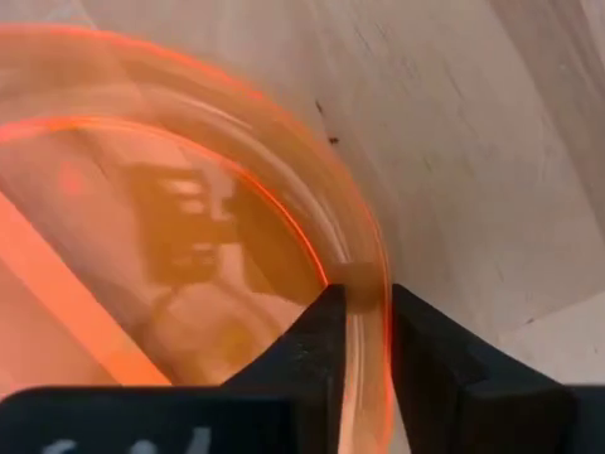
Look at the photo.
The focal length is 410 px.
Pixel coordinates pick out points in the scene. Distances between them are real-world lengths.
From pixel (x=460, y=211) to pixel (x=10, y=323) it is 128 millimeters.
Pixel (x=460, y=211) lies at roughly 96 millimeters from the camera.
Checking pixel (x=572, y=187) against pixel (x=435, y=399), the farther from the camera turns out to be pixel (x=572, y=187).
